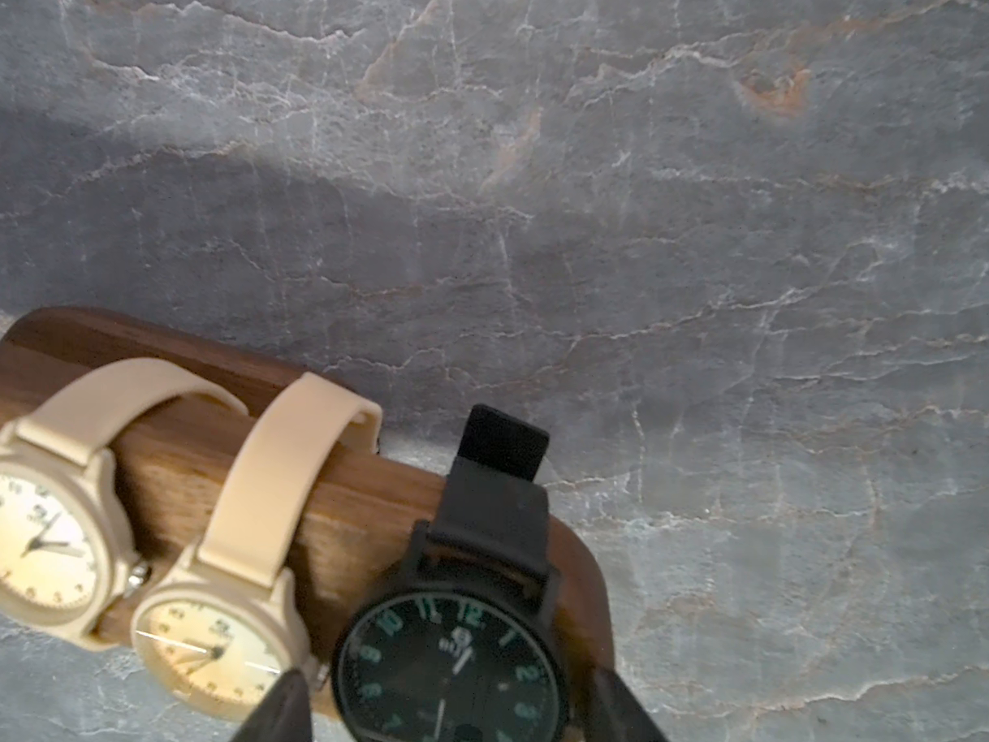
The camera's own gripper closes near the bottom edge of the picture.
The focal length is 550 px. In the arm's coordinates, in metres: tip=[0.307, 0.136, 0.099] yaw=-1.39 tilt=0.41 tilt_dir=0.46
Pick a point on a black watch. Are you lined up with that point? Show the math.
Black watch: pixel (454, 681)
Where the gripper would land: (445, 707)
Offset right in the picture ≈ 0.002 m
Offset up in the picture ≈ 0.007 m
Picture right, in the arm's axes = (cos(yaw), sin(yaw)) = (cos(-1.39), sin(-1.39)) = (0.180, -0.984)
Picture up, in the arm's axes = (-sin(yaw), cos(yaw)) = (0.984, 0.180)
Move = offset right · picture right + offset up · picture up = 0.002 · (0.180, -0.984) + 0.007 · (0.984, 0.180) = (0.007, -0.001) m
New position = tip + move = (0.307, 0.136) + (0.007, -0.001) = (0.314, 0.135) m
Distance to move = √(0.007² + (-0.001)²) = 0.007 m
Lined up (within 0.02 m)? 0.007 < 0.02, so yes
